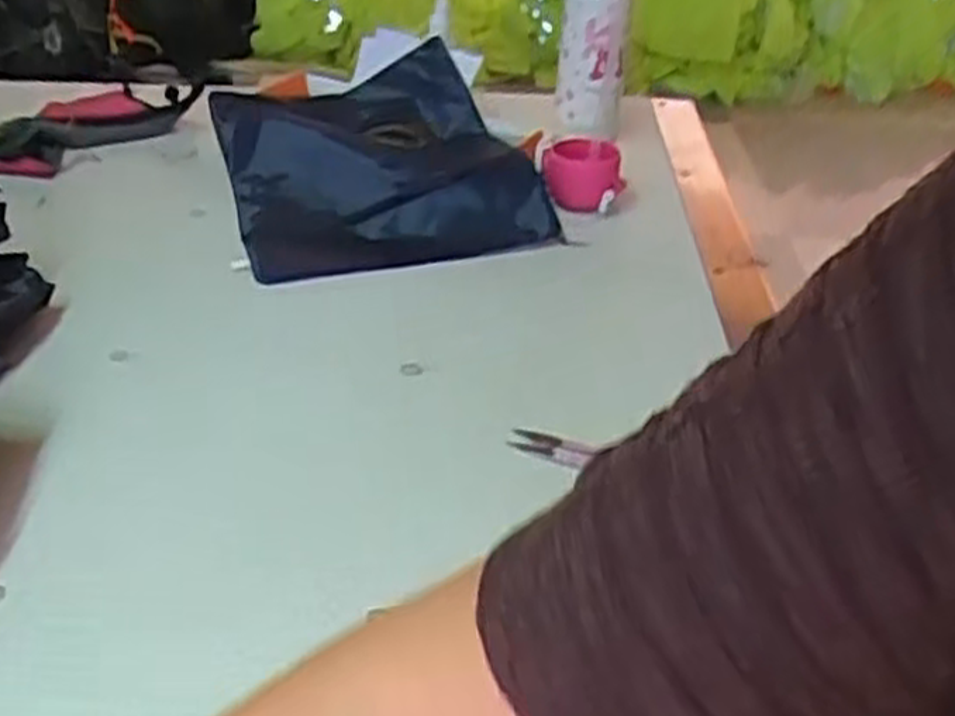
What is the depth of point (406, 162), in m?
1.04
